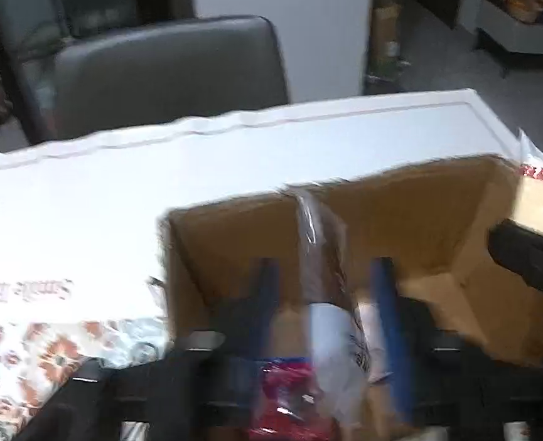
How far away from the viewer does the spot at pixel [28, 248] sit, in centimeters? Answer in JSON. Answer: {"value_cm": 40.3}
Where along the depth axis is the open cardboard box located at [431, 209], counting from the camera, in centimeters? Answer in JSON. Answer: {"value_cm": 26.5}
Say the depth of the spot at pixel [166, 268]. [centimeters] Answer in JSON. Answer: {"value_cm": 19.8}
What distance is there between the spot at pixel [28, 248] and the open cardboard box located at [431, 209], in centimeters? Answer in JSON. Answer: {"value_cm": 43.8}
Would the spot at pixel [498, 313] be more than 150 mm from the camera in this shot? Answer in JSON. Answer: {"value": true}
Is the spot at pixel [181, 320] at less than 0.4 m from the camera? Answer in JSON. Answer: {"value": true}
